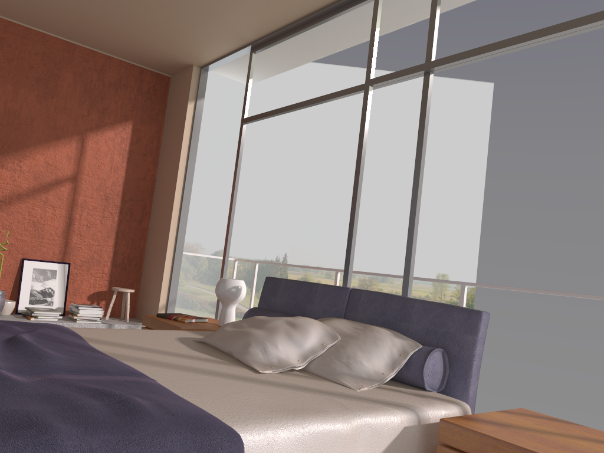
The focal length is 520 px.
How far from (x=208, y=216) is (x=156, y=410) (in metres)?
21.6

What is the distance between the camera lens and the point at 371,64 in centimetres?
371

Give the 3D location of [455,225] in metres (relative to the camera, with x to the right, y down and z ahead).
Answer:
(6.64, -0.06, 22.61)

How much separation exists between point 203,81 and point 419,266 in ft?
59.1

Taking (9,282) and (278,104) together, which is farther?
(278,104)

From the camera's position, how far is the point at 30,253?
533 cm

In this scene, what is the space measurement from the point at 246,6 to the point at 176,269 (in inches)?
110

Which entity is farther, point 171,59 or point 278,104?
point 278,104

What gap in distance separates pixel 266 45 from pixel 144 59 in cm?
168

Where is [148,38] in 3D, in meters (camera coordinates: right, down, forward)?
(-1.55, -1.89, 5.26)

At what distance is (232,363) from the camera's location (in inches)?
92.9

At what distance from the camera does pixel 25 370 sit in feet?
5.42

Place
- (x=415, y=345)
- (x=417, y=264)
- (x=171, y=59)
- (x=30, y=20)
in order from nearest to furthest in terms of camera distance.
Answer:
(x=415, y=345) → (x=30, y=20) → (x=171, y=59) → (x=417, y=264)

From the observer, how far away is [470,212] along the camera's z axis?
22.7 metres

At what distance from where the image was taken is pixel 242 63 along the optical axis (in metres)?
5.62

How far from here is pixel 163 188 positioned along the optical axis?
5958 mm

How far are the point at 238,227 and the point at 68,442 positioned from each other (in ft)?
71.1

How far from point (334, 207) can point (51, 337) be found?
20.6 meters

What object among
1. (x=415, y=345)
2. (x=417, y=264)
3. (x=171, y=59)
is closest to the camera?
(x=415, y=345)

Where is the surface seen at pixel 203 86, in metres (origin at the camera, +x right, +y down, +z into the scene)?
(-1.11, -1.57, 5.86)

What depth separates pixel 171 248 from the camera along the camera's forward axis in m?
5.66

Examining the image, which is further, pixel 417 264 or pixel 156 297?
pixel 417 264

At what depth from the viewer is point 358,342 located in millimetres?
2380
